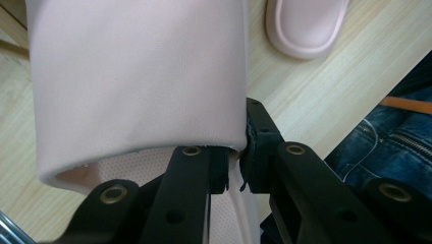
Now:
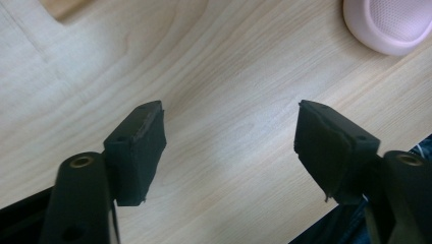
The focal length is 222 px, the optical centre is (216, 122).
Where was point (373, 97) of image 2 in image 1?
[311, 91]
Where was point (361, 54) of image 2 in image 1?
[292, 61]
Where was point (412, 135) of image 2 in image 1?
[353, 116]
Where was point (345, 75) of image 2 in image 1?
[283, 80]
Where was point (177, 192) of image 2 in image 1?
hidden
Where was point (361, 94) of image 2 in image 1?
[300, 91]
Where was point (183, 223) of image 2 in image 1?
hidden
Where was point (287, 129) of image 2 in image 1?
hidden
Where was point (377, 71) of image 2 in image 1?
[310, 71]
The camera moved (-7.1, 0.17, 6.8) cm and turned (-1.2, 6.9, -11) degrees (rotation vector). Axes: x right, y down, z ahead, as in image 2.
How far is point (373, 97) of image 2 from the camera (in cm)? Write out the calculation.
Match in image 1: (311, 91)
Lens distortion: small
Without the rotation = (311, 91) rotated by (1.2, -6.9, 11) degrees = (285, 103)
Parallax in x = 285 - 373 = -88 px
Pixels from centre = 285 - 216 = 69 px
Depth = (focal length · move right - pixels from centre · move ahead) / parallax = (222 · (-7.1) - 69 · 6.8) / (-88) = (-1576.2 - 469.2) / (-88) = -2045.4 / (-88) = 23.2 cm
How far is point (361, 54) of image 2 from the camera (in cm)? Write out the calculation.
Match in image 1: (292, 61)
Lens distortion: small
Without the rotation = (292, 61) rotated by (1.2, -6.9, 11) degrees = (274, 71)
Parallax in x = 274 - 361 = -87 px
Pixels from centre = 274 - 216 = 58 px
Depth = (focal length · move right - pixels from centre · move ahead) / parallax = (222 · (-7.1) - 58 · 6.8) / (-87) = (-1576.2 - 394.4) / (-87) = -1970.6 / (-87) = 22.7 cm
